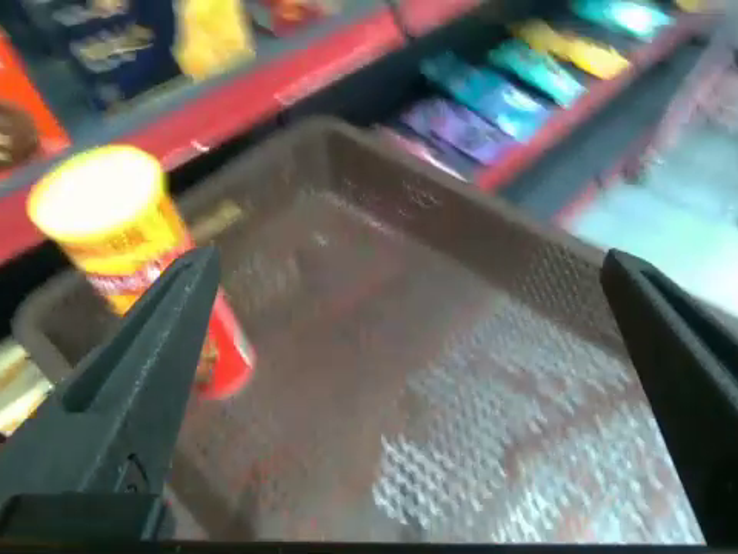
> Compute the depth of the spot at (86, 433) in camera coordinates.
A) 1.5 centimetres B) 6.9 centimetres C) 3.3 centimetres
B
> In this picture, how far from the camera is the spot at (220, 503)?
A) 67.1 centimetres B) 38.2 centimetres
B
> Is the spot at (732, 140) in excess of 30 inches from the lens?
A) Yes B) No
A
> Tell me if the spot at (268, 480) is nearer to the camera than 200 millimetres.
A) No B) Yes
A
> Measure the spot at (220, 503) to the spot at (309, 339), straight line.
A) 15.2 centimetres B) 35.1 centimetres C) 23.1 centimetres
A
